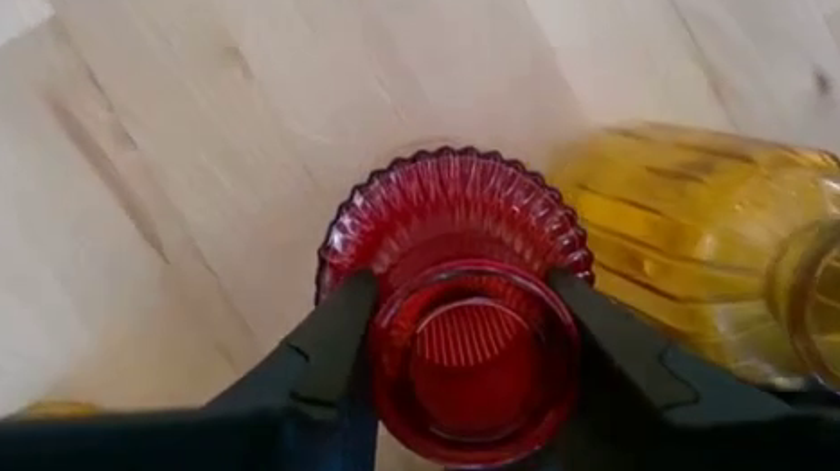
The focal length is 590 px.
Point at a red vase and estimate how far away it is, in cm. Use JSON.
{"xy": [459, 297], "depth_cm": 8.3}
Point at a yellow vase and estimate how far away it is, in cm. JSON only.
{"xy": [749, 263], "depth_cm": 11.3}
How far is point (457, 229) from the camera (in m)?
0.105
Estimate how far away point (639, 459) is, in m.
0.067
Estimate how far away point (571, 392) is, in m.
0.083
